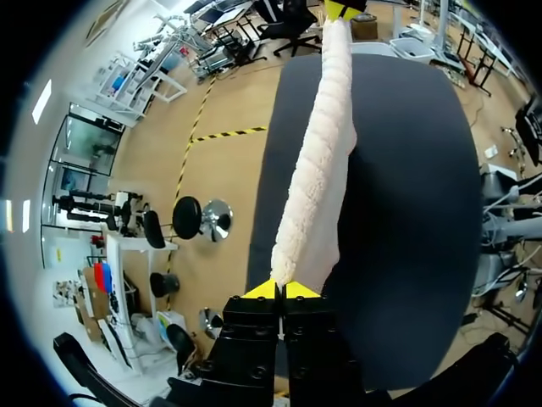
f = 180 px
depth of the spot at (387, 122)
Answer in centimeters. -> ~38.9 centimeters
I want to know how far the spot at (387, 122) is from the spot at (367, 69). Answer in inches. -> ~9.4 inches
